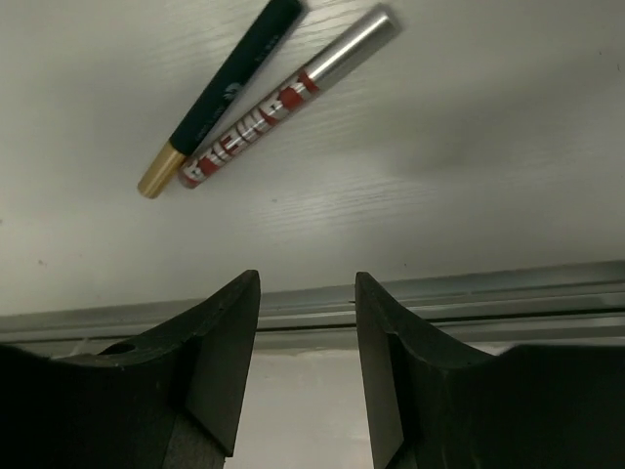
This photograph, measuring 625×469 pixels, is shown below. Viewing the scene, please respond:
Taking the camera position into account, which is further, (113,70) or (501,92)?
(113,70)

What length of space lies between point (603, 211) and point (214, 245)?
0.205 m

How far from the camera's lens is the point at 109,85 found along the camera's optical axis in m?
0.202

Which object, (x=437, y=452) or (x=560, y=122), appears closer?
(x=437, y=452)

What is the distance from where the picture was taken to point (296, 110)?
182 millimetres

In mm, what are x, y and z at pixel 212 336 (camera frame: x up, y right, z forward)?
(-24, -25, 87)

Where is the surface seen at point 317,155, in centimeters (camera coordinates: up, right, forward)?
(3.8, -0.2, 19.3)

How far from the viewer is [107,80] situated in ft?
0.659

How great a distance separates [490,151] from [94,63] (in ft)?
0.668

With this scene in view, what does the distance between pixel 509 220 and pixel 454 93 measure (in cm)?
6.7

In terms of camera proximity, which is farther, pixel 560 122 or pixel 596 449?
pixel 560 122

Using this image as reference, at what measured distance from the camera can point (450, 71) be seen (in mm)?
161

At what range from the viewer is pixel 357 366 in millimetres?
247

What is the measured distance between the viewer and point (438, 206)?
190 mm

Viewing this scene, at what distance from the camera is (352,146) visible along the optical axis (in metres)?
0.186

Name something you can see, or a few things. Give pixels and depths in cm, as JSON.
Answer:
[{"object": "silver pencil", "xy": [282, 99], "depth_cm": 17.3}, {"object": "rail", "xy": [489, 294], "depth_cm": 20.8}, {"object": "dark pencil", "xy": [220, 99], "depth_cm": 18.1}]

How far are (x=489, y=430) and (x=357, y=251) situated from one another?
17.6 cm

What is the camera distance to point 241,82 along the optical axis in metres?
0.177
